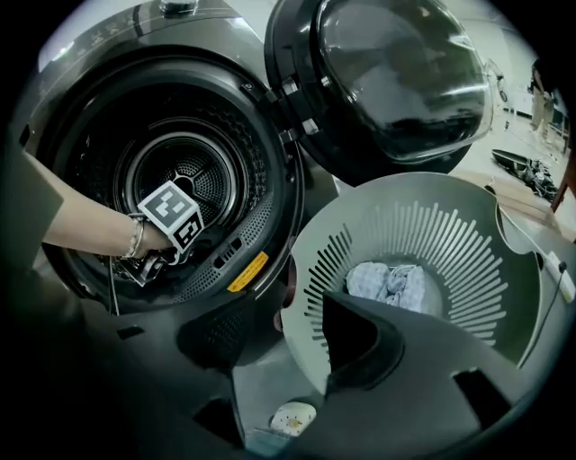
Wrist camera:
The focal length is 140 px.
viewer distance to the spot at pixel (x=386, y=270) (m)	0.325
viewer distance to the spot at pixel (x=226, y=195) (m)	0.612
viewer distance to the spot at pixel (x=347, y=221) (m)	0.271
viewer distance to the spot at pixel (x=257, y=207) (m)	0.281
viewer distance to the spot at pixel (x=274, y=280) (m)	0.272
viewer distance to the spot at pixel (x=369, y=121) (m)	0.127
